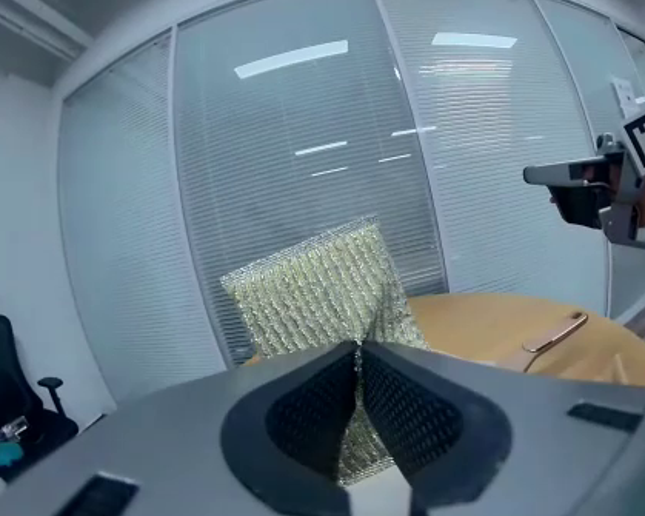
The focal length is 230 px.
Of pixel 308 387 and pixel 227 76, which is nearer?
pixel 308 387

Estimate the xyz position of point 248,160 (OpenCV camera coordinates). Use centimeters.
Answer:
(-33.5, -42.0, 96.1)

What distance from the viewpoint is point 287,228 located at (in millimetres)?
990

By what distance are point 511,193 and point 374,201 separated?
0.664 m

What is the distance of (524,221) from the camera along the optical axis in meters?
0.845

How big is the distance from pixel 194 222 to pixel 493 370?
1.191 metres

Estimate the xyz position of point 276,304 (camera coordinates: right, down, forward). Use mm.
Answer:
(-24, 24, 123)

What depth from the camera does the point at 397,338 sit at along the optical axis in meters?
0.123

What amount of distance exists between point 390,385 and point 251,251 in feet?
3.294

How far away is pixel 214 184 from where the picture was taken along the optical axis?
996 millimetres

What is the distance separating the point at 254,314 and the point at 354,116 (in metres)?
1.000

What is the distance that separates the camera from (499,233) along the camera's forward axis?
871 mm

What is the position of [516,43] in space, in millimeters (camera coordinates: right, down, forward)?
(1035, -1163, 676)

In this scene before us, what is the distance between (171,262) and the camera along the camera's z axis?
1082mm

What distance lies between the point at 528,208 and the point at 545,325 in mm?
719

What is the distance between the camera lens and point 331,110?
0.883 metres

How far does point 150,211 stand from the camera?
1060mm

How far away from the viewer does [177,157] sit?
0.997 meters

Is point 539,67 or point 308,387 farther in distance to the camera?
point 539,67

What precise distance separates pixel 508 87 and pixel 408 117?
0.609m

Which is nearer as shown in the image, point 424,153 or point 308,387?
point 308,387
